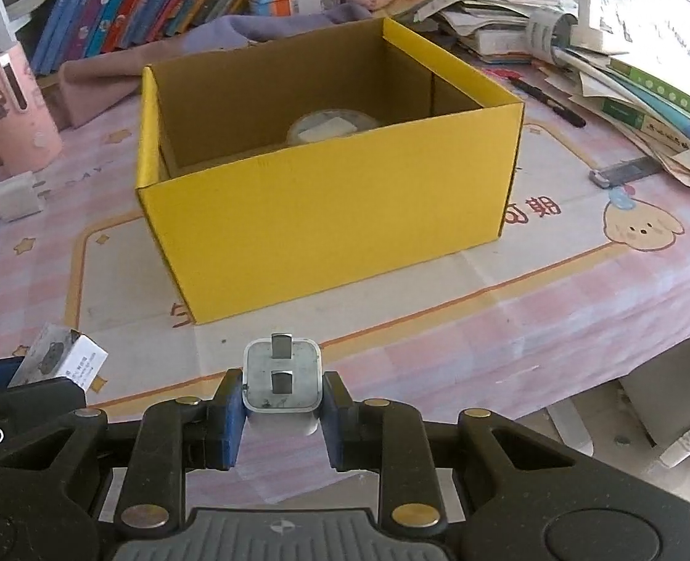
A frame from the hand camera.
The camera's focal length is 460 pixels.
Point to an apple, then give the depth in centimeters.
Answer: The camera can't see the apple from here.
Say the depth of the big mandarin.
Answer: No big mandarin in view, so I can't say.
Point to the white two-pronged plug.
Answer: (283, 378)
